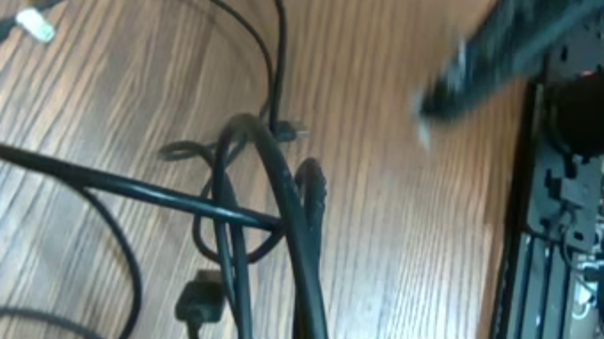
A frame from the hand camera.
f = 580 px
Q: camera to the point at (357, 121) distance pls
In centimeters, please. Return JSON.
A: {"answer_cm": 41.8}
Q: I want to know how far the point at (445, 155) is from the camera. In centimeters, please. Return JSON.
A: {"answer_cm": 44.2}
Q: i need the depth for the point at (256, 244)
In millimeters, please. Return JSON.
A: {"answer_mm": 370}
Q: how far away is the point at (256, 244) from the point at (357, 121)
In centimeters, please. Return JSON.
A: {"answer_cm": 11.7}
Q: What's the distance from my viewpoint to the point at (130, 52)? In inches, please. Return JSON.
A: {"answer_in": 14.3}
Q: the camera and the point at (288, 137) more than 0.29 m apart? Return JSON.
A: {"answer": true}
